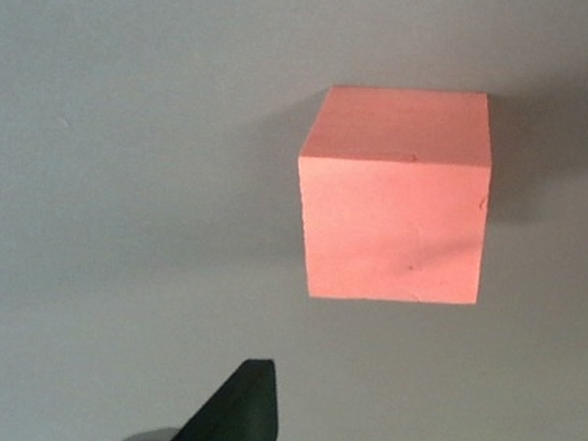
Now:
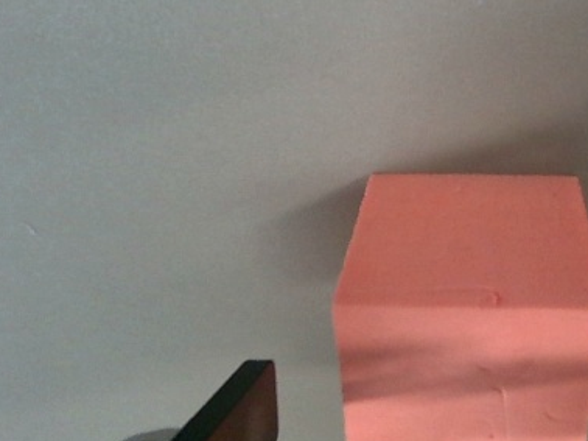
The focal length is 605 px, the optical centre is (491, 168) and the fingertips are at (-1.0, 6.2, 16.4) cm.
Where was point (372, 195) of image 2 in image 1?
[331, 98]
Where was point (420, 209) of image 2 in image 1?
[366, 108]
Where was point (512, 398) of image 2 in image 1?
[425, 235]
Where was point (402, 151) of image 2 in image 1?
[353, 72]
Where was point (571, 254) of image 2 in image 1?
[471, 137]
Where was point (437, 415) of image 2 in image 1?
[372, 247]
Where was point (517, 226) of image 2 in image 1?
[435, 120]
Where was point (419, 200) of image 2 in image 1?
[366, 102]
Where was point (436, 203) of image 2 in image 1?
[378, 105]
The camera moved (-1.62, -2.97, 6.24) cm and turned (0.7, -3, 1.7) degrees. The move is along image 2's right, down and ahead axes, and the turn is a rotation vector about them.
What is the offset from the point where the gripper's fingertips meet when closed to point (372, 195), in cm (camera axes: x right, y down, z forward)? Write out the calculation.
In image 1: (331, 98)
Lens distortion: small
With the camera's turn undone = (331, 98) rotated by (-0.7, 3, -1.7) degrees = (363, 111)
Shift in y = 111 - 195 = -84 px
Pixels from centre = 111 - 168 = -57 px
Depth = (focal length · move down - pixels from centre · move ahead) / shift = (605 · (-2.97) - (-57) · 6.24) / (-84) = (-1796.85 - (-355.68)) / (-84) = -1441.17 / (-84) = 17.2 cm
Right of the camera = (x - centre x) · depth / focal length = (372 - 491) · 17.2 / 605 = -3.4 cm
Down from the camera = (y - centre y) · depth / focal length = (195 - 168) · 17.2 / 605 = 0.8 cm
From the fingertips = (right, down, depth) - fingertips = (-3.4, 0.8, 17.2) - (-1.0, 6.2, 16.4) = (-2.4, -5.4, 0.8) cm
Between the fingers? no
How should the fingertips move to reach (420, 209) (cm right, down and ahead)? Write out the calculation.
In image 1: (366, 108)
Lens distortion: small
With the camera's turn undone = (366, 108) rotated by (-0.7, 3, -1.7) degrees = (397, 119)
Shift in y = 119 - 209 = -90 px
Pixels from centre = 119 - 168 = -49 px
Depth = (focal length · move down - pixels from centre · move ahead) / shift = (605 · (-2.97) - (-49) · 6.24) / (-90) = (-1796.85 - (-305.76)) / (-90) = -1491.09 / (-90) = 16.6 cm
Right of the camera = (x - centre x) · depth / focal length = (420 - 491) · 16.6 / 605 = -1.9 cm
Down from the camera = (y - centre y) · depth / focal length = (209 - 168) · 16.6 / 605 = 1.1 cm
From the fingertips = (right, down, depth) - fingertips = (-1.9, 1.1, 16.6) - (-1.0, 6.2, 16.4) = (-0.9, -5.1, 0.2) cm
Between the fingers? no
